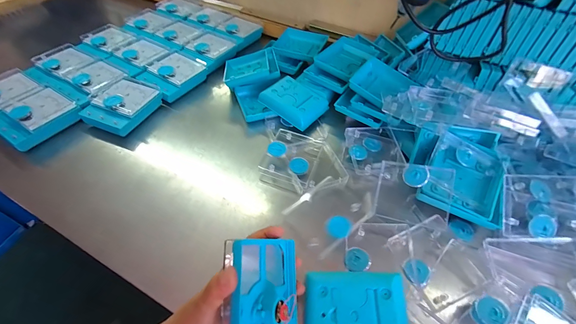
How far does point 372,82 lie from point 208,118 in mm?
335

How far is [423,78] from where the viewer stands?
1.634 feet

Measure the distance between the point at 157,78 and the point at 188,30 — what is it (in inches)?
8.42

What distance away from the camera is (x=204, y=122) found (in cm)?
54.2

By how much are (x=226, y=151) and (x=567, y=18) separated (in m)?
0.584

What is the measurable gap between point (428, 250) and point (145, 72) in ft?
2.036

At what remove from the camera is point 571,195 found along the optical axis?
390 mm

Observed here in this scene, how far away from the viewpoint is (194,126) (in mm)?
527

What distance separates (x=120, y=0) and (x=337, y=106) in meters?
0.935

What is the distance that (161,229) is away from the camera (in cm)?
39.2

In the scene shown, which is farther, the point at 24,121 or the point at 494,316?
the point at 24,121

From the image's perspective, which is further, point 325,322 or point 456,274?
point 456,274

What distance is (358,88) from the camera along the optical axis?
1.625ft

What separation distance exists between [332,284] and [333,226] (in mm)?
83

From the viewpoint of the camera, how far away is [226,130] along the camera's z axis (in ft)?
1.705

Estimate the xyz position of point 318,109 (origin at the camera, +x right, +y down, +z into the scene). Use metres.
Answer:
(0.058, -0.100, 0.512)

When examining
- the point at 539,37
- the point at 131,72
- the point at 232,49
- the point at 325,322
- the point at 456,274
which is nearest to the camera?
the point at 325,322

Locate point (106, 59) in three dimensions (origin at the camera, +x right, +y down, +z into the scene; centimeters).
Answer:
(-40.3, -22.8, 59.1)

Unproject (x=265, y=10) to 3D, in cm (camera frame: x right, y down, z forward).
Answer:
(-6.7, -44.9, 79.1)

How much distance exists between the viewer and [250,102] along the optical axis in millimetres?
553

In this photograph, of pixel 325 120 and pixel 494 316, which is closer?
pixel 494 316

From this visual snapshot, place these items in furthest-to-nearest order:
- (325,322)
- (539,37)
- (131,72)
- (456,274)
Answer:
1. (131,72)
2. (539,37)
3. (456,274)
4. (325,322)

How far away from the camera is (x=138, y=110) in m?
0.484
